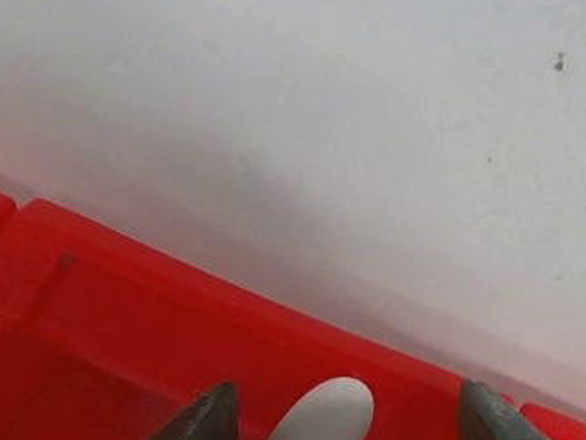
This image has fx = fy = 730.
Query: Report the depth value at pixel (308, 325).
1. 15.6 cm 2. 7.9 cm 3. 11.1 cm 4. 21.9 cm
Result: 1.
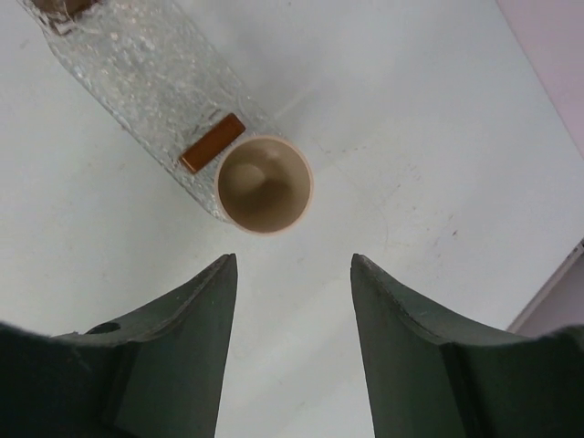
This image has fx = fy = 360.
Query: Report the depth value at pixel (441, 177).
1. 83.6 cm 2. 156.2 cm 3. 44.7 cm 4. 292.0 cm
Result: 3.
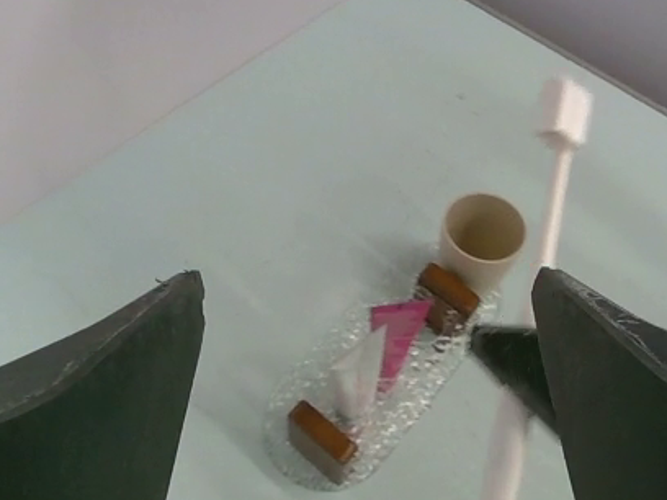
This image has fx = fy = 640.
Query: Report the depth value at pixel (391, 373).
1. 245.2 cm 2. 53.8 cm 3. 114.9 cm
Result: 2.
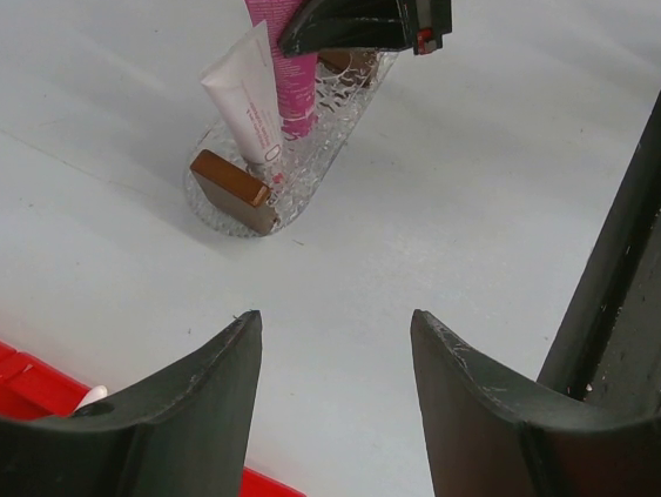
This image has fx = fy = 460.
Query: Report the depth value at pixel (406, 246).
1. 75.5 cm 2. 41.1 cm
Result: 2.
